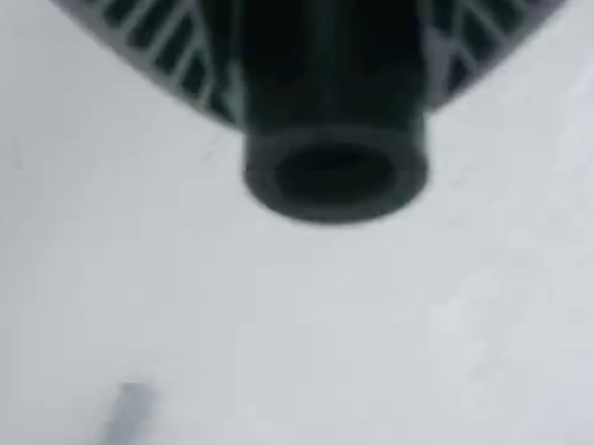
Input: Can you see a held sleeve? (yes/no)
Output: Yes.
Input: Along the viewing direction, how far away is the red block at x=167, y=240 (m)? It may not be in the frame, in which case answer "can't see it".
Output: can't see it
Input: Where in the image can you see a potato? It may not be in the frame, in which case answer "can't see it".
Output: can't see it
